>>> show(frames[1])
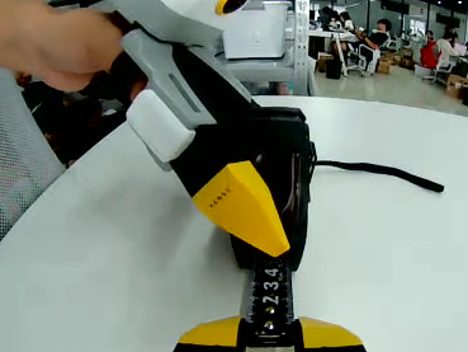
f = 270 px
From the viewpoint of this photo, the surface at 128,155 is 32.6 cm away.
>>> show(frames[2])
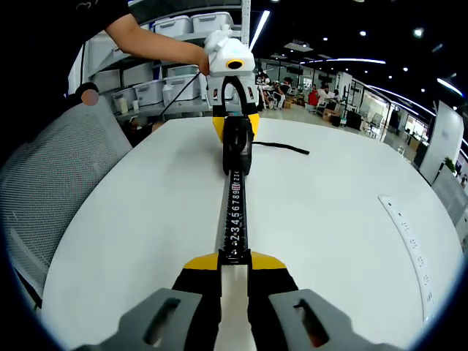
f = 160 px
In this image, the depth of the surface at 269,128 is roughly 46.0 cm.
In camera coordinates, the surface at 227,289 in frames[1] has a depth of 15.4 cm.
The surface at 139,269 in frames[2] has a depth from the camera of 12.0 cm.
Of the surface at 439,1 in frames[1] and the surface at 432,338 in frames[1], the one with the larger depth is the surface at 439,1 in frames[1].
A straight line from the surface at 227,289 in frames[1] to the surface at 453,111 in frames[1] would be 372.8 cm long.
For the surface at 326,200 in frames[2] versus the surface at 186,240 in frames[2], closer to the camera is the surface at 186,240 in frames[2].
